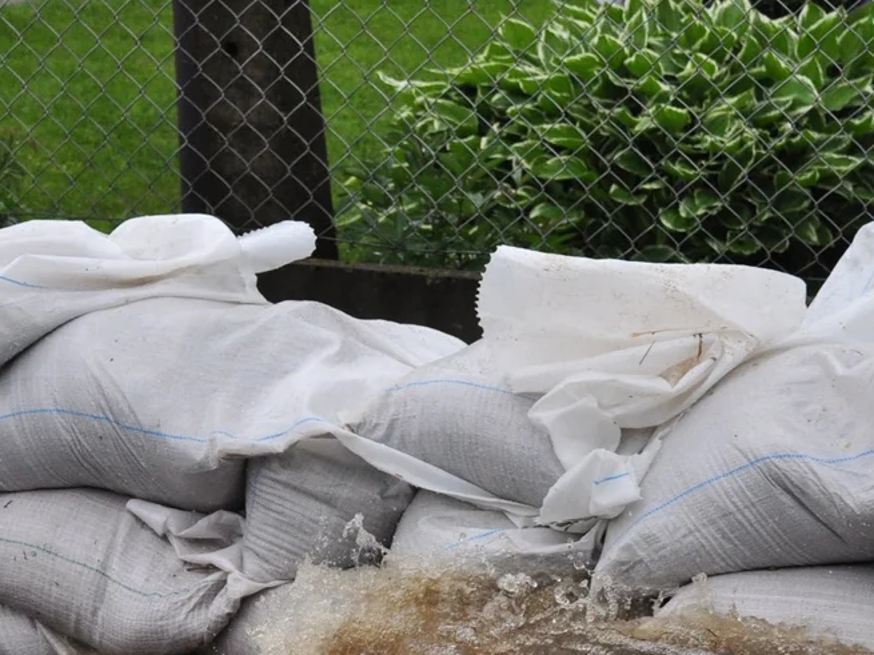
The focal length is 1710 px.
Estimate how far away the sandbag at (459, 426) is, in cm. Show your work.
Edges: (384, 393), (562, 472)
Actual size ≈ 32.4 cm
Size in pixels = √((562 - 384)² + (472 - 393)²) = 195 px
Distance = focal length · actual size / size in pixels = 1710 · 32.4 / 195 = 284.1 cm
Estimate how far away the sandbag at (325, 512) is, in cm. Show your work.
Edges: (244, 499), (412, 499)
Actual size ≈ 28.4 cm
Size in pixels = 412 - 244 = 168 px
Distance = focal length · actual size / size in pixels = 1710 · 28.4 / 168 = 289.1 cm
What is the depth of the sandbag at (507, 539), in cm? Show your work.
Edges: (398, 523), (596, 549)
Actual size ≈ 32.8 cm
Size in pixels = √((596 - 398)² + (549 - 523)²) = 200 px
Distance = focal length · actual size / size in pixels = 1710 · 32.8 / 200 = 280.4 cm
